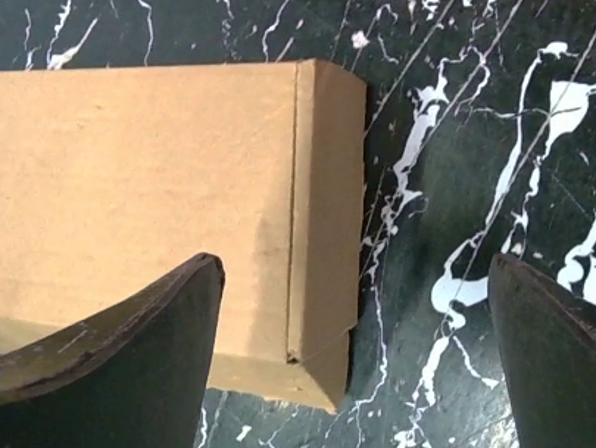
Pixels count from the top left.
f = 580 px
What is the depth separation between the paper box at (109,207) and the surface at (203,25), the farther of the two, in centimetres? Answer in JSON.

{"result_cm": 4.1}

